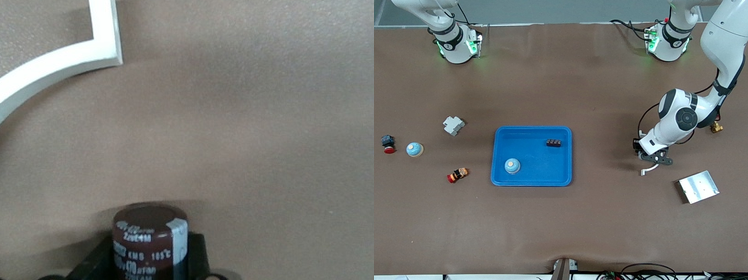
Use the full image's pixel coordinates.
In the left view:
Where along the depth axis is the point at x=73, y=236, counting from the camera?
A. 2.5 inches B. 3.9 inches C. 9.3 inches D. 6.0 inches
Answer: D
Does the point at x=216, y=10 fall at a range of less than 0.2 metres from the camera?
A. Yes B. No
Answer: A
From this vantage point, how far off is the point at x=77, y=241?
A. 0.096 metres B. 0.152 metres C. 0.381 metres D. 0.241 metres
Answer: B
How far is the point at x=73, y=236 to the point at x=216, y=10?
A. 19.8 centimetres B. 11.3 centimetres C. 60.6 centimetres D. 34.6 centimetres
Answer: B
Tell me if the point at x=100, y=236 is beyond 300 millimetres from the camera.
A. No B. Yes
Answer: A
